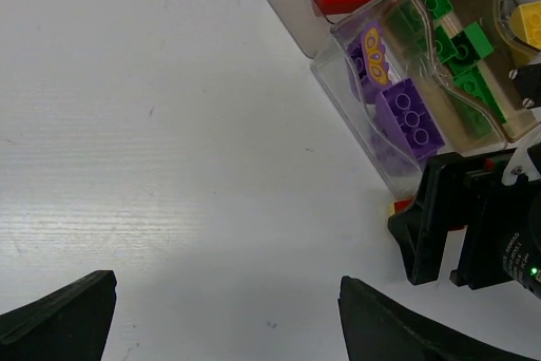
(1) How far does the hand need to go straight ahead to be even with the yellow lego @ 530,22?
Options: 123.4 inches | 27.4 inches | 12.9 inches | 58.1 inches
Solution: 12.9 inches
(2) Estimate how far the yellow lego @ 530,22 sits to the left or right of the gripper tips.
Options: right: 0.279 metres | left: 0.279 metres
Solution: right: 0.279 metres
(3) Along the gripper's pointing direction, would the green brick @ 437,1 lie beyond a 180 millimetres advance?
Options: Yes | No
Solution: Yes
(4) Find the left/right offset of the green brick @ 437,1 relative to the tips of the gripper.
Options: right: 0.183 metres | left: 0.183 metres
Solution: right: 0.183 metres
